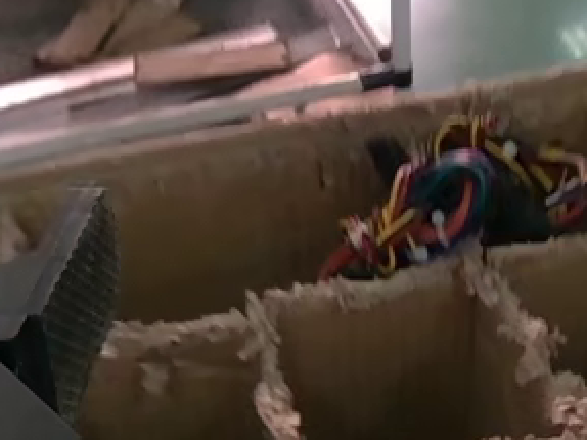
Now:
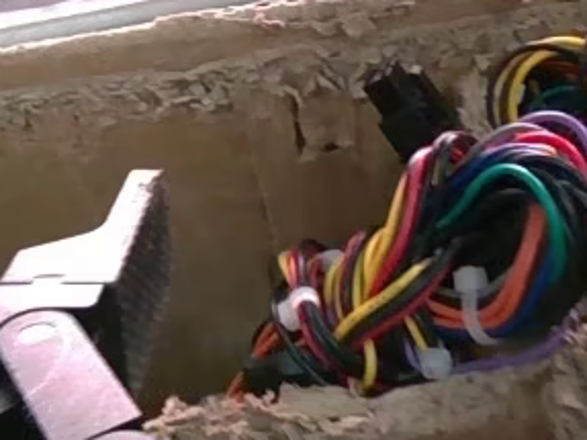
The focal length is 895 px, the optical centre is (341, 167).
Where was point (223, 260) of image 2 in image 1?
[273, 259]
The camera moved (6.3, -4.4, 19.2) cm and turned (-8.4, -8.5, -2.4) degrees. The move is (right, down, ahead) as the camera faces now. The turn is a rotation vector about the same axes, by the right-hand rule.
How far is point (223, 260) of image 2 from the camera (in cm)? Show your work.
Match in image 1: (273, 259)
Lens distortion: small
With the camera's turn undone = (273, 259) rotated by (8.4, 8.5, 2.4) degrees = (405, 127)
Shift in x = 405 - 223 = 182 px
Pixels from centre = 405 - 341 = 64 px
Depth = (focal length × move right - pixels from centre × move ahead) / shift = (895 × 6.3 - 64 × 19.2) / 182 = (5638.5 - 1228.8) / 182 = 4409.7 / 182 = 24.2 cm
